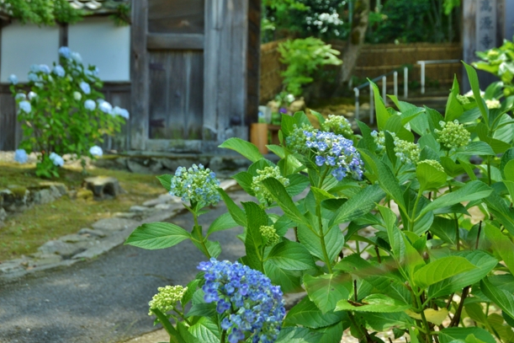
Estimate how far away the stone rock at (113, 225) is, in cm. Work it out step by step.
Endpoints: (92, 224), (130, 224)
Real size ≈ 29.7 cm
Size in the image = 130 − 92 = 38 px
Focal length ≈ 590 px
Depth = focal length × real size ÷ size in the image = 590 × 29.7 ÷ 38 = 461.1 cm
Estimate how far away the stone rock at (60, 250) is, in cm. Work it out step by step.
Endpoints: (42, 245), (83, 251)
Real size ≈ 28.1 cm
Size in the image = √((83 − 42)² + (251 − 245)²) = 41 px
Depth = focal length × real size ÷ size in the image = 590 × 28.1 ÷ 41 = 404.4 cm
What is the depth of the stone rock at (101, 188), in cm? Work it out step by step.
Endpoints: (85, 187), (119, 182)
Real size ≈ 33.1 cm
Size in the image = √((119 − 85)² + (187 − 182)²) = 34 px
Depth = focal length × real size ÷ size in the image = 590 × 33.1 ÷ 34 = 574.4 cm
